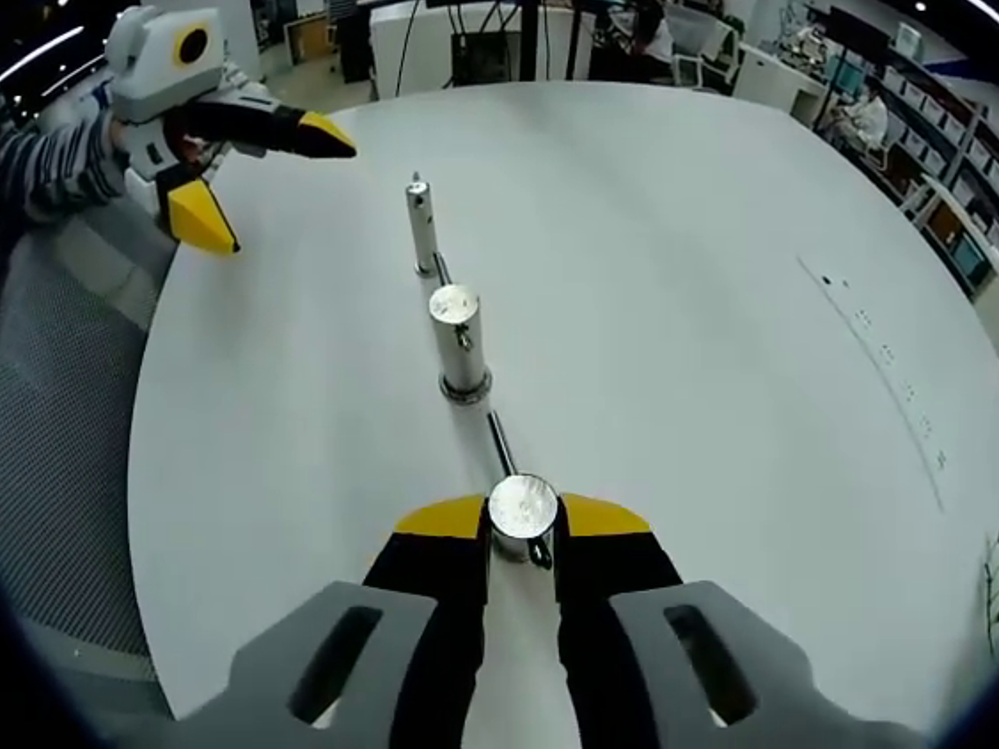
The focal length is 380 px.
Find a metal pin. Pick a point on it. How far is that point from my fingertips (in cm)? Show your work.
Where the fingertips would meet: at (513, 503), depth ~ 12.5 cm
Metal pin: at (453, 306), depth ~ 14.0 cm
Forward = object depth - fingertip depth = 14.0 - 12.5 = 1.5 cm
Right of the fingertips ~ -2.2 cm
Down from the fingertips ~ -7.1 cm
Straight-line distance = sqrt(forward**2 + right**2 + down**2) = sqrt(1.5**2 + (-2.2)**2 + (-7.1)**2) = 7.6 cm
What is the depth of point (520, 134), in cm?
37.0
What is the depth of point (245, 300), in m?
0.23
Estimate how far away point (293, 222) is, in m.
0.28
